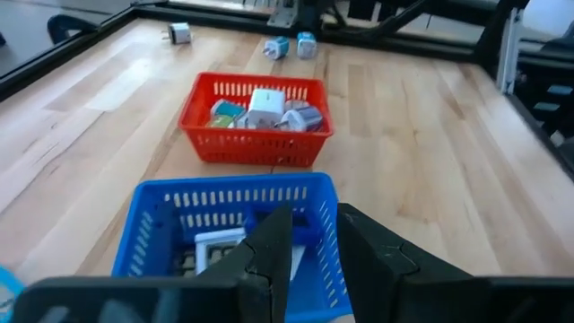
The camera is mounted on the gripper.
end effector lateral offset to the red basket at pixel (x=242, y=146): 60 mm left
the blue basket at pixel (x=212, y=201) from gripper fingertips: 152 mm
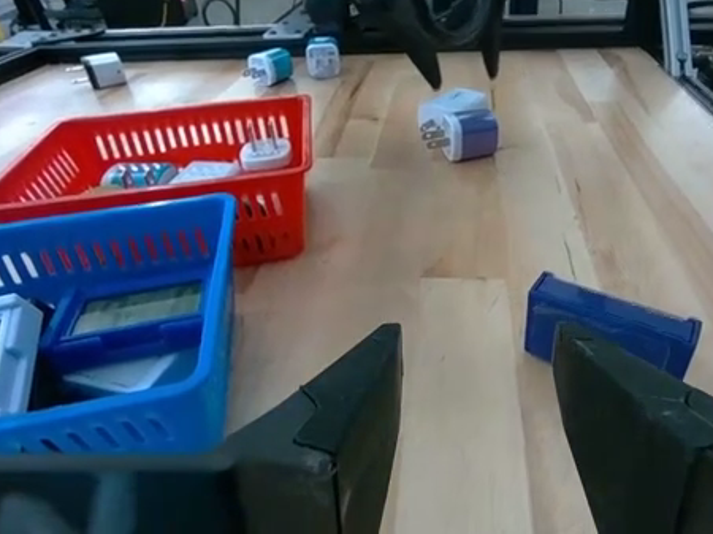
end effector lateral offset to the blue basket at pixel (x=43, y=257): 177 mm left
